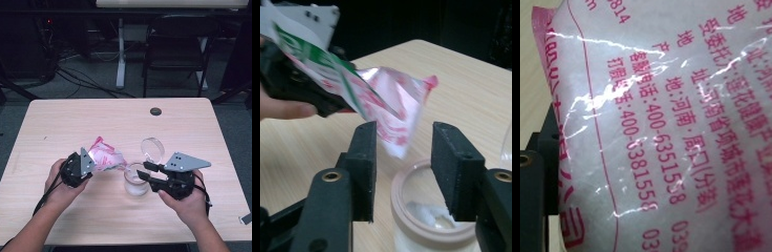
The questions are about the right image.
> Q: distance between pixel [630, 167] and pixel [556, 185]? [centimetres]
2.3 centimetres
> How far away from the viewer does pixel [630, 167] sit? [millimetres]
Roughly 77 millimetres from the viewpoint.
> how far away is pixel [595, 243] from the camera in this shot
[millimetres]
Around 73 millimetres.
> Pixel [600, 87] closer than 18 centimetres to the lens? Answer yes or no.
yes
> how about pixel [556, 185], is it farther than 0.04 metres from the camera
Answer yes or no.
yes
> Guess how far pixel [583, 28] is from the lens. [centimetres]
About 9.3 centimetres.
